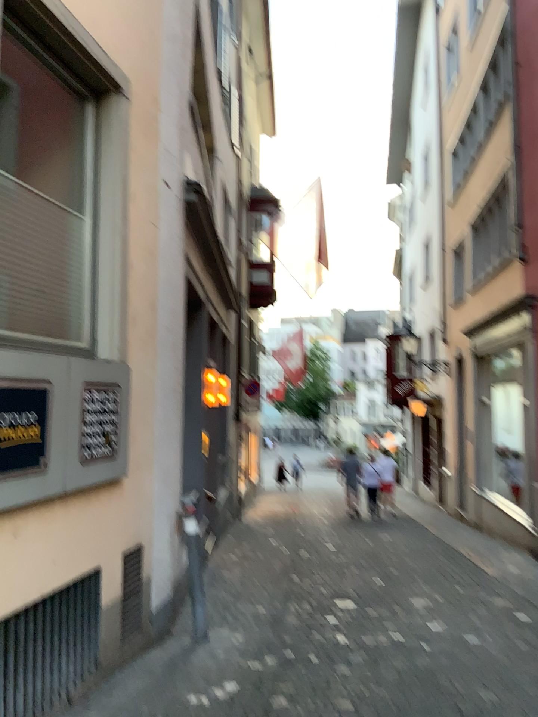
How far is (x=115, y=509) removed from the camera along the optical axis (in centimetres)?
361

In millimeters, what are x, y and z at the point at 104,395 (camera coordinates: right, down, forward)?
(-940, 253, 3414)

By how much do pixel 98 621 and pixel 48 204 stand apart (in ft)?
7.82

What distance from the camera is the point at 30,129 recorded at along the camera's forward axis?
3.87 metres

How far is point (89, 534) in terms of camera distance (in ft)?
10.9

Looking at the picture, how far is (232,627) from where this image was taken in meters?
4.57

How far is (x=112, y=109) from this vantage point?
12.6ft

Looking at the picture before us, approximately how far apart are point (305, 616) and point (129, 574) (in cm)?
169

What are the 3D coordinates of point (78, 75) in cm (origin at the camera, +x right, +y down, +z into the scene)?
(-115, -167, 363)

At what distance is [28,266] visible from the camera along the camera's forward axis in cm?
311

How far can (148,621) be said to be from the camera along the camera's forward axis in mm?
4074

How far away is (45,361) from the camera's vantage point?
295 cm

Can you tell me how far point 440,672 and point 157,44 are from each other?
15.5ft

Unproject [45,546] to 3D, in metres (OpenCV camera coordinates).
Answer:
(-1.10, 0.96, 2.93)

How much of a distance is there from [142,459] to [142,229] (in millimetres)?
1576

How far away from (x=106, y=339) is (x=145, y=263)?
0.76 m

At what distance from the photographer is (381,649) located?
165 inches
